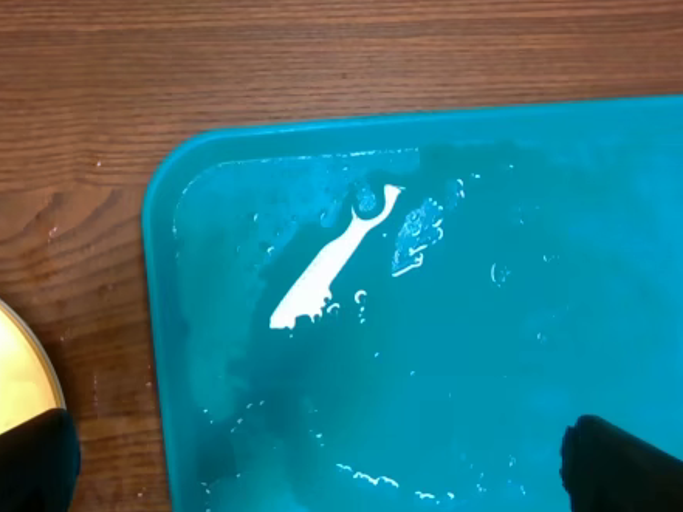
lens-to-point (576,59) distance (cm):
32.5
measured depth of point (344,393) (cm):
28.2
range to point (135,40) (cm):
27.6
point (90,339) to point (161,209) dist (cm):
7.9
real distance point (564,308) to point (576,59) (cm):
15.9
farther object (point (564,308) | point (90,339)):
point (564,308)
